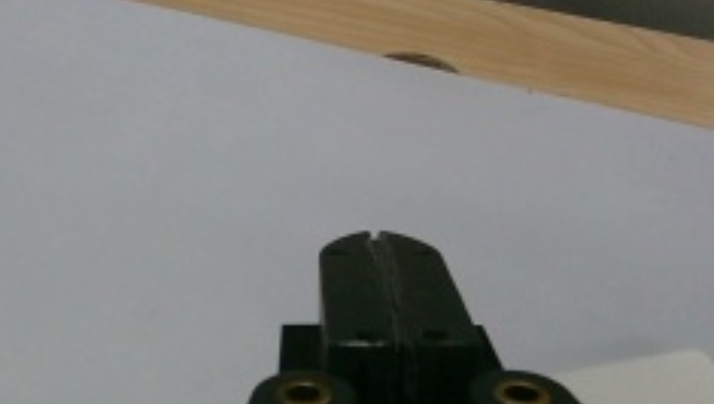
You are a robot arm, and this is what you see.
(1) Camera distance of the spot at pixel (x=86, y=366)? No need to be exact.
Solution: 0.17 m
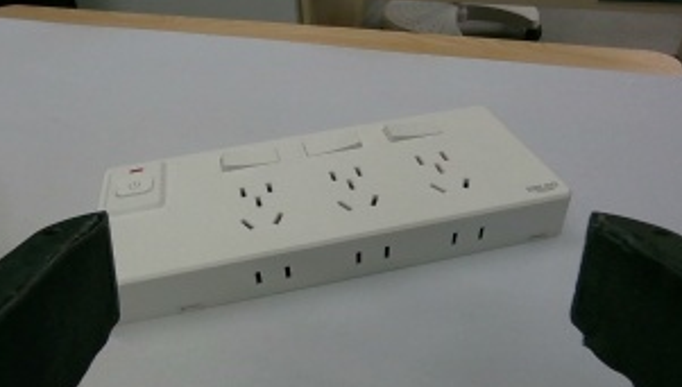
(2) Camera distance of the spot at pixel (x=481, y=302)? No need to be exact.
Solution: 0.21 m
